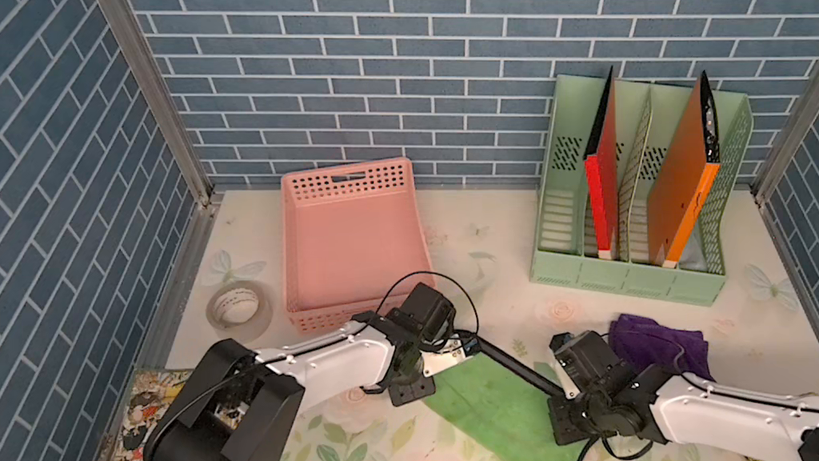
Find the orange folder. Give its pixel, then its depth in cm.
(685, 185), 86.4 cm
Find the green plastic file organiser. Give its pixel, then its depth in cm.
(643, 178), 117.9 cm
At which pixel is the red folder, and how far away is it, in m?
(602, 146), 0.874 m
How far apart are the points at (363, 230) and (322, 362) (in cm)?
59.7
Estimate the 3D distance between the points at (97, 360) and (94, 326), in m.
0.05
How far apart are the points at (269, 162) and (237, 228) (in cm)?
15.5
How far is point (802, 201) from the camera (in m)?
1.15
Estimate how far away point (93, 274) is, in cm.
89.7
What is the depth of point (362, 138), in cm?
117.7
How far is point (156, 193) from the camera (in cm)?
110.8
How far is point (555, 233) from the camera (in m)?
1.16
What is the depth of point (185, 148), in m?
1.16
